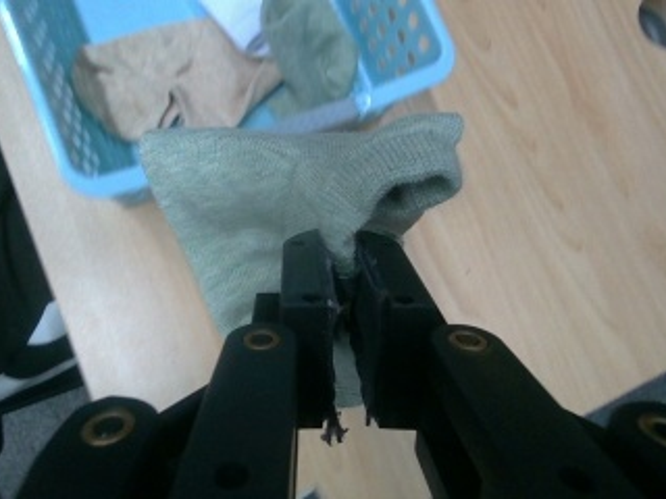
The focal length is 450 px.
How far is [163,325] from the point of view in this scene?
27.2cm

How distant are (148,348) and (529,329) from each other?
262 millimetres

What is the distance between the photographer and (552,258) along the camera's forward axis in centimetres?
34.9

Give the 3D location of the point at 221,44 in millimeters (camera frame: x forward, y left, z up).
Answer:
(295, 74, 137)

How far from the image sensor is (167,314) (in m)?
0.274

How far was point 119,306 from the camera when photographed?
26.7 cm

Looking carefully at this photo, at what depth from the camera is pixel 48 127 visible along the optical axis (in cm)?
19.4

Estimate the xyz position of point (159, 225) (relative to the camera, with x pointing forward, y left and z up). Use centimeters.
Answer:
(27.9, 11.0, 1.5)

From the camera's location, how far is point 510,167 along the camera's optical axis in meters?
0.350

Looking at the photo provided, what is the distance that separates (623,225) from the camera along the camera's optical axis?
36.9 cm

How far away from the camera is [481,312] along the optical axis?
32.9 centimetres

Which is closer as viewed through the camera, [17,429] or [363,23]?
[363,23]

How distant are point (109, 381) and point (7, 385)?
0.125 metres

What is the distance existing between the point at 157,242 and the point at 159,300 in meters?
0.037

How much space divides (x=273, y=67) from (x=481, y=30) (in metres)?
0.174

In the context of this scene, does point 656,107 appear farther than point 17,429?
No

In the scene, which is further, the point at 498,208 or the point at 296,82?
the point at 498,208
